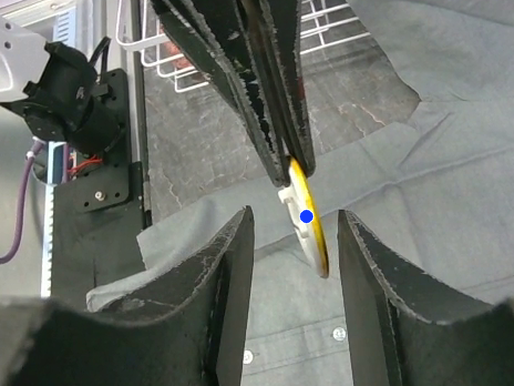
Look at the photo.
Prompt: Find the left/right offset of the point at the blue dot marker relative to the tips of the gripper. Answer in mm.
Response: right: 3 mm

